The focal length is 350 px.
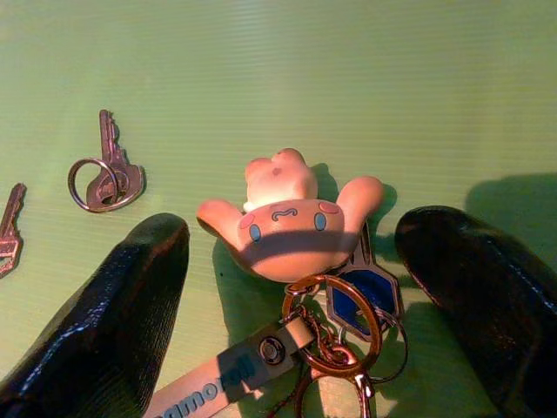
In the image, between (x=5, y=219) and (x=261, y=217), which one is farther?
(x=5, y=219)

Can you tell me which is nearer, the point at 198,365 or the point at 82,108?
the point at 198,365

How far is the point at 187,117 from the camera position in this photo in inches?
5.72

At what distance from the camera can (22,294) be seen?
0.141 m

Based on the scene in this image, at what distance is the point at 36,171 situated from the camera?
6.35 inches

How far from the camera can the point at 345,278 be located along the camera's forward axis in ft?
0.330

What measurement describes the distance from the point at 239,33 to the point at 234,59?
0.046ft

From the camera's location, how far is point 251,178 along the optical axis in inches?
4.22

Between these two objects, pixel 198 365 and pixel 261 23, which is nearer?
pixel 198 365

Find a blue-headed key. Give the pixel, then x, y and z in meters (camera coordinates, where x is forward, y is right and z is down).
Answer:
(374, 286), at (0.100, 0.027, 0.022)

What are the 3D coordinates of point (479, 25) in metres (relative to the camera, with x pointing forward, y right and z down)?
(0.120, 0.068, -0.063)

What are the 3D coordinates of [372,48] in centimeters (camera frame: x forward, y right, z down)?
(13.0, 3.4, -6.0)

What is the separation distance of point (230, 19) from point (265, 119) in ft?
0.191

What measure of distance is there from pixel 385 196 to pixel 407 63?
50 mm

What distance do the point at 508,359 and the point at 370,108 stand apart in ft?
0.280

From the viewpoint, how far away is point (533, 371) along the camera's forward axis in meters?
0.060

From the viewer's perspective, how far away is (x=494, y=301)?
2.70 inches

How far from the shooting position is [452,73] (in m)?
0.117
